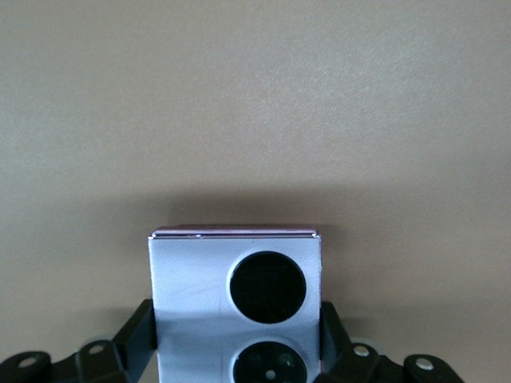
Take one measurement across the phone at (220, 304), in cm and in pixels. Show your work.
Physical size ≈ 7.2 cm
Opposite edges: (153, 304), (319, 304)
Apparent size = 319 - 153 = 166 px
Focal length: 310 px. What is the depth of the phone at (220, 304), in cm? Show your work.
Depth = focal length * physical size / apparent size = 310 * 7.2 / 166 = 13.4 cm
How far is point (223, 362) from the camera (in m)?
0.135
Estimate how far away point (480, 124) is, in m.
0.131
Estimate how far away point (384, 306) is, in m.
0.144
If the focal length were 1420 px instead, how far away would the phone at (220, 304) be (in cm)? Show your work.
Depth = focal length * physical size / apparent size = 1420 * 7.2 / 166 = 61.6 cm
